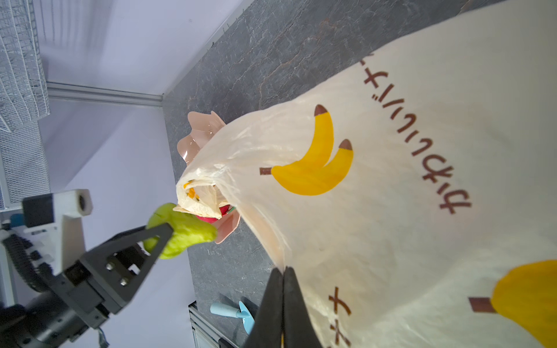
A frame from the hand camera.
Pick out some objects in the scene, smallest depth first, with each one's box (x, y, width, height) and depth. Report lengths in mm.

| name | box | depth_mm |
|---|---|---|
| pink scalloped bowl | [177, 111, 64, 133] | 413 |
| light blue toy shovel | [210, 301, 45, 34] | 513 |

